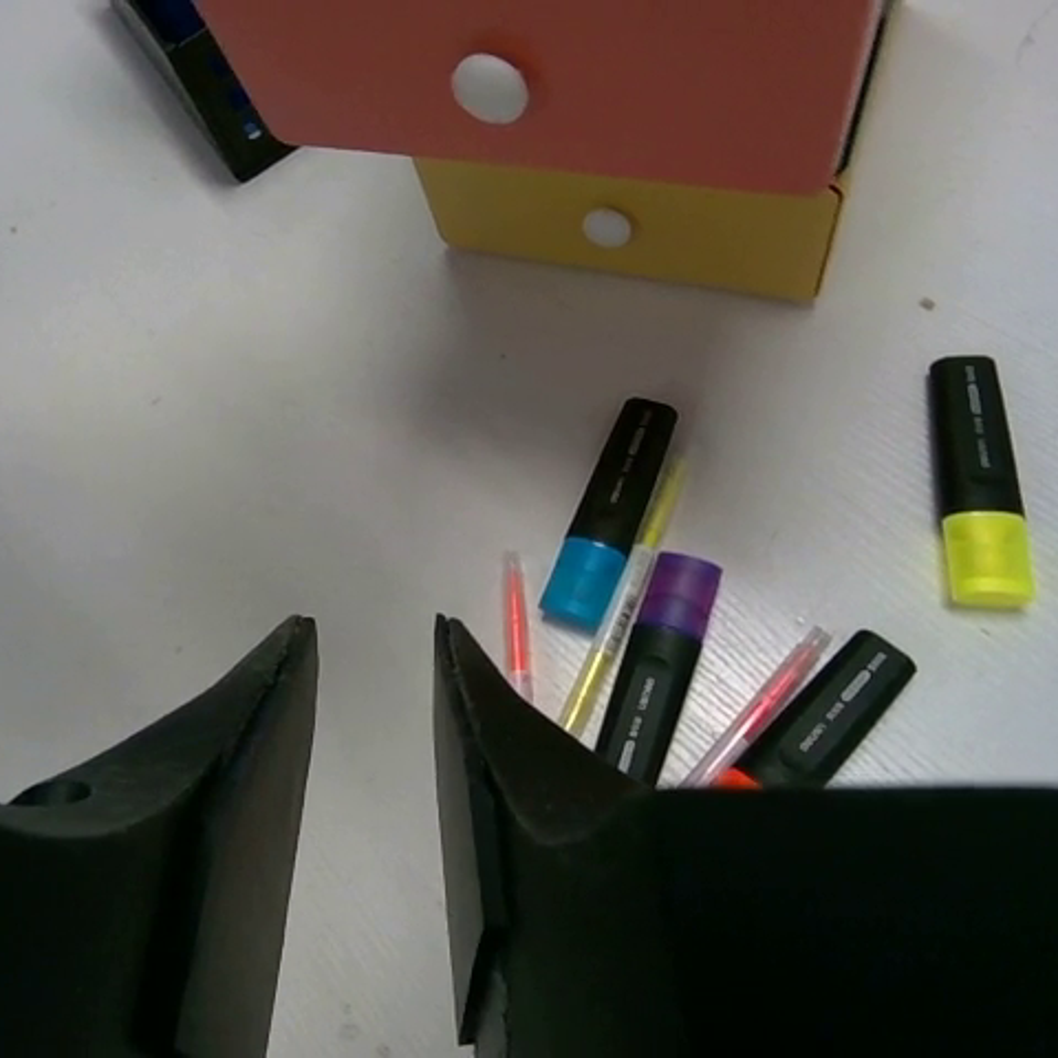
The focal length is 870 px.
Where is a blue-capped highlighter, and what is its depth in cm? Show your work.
Location: (602, 530)
Opposite edges: (581, 501), (641, 524)
Size in pixels = √((641 - 581)² + (524 - 501)²) = 64 px
True size ≈ 2.6 cm
Distance from the camera = focal length × true size / size in pixels = 870 × 2.6 / 64 = 35.3 cm
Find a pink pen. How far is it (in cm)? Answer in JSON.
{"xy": [799, 662], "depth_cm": 32.4}
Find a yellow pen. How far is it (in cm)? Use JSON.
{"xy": [622, 607], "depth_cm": 34.8}
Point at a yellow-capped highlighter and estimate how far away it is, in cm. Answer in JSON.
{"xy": [975, 463], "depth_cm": 32.7}
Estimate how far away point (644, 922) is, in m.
0.034
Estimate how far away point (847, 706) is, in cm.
30.7
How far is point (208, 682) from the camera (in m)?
0.393
